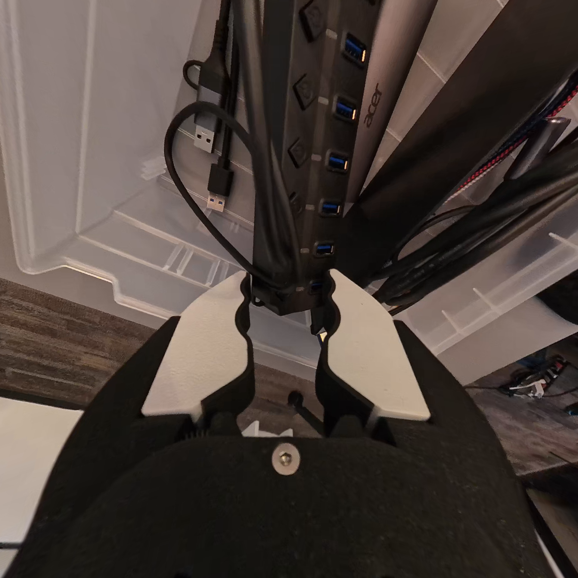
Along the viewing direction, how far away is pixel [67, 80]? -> roughly 0.075 m
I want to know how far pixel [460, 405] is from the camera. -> roughly 0.064 m
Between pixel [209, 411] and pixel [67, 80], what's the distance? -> roughly 0.108 m
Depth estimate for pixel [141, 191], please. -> roughly 0.154 m
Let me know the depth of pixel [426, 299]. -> roughly 0.249 m
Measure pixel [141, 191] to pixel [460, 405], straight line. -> roughly 0.190 m
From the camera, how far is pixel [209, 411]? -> roughly 0.064 m
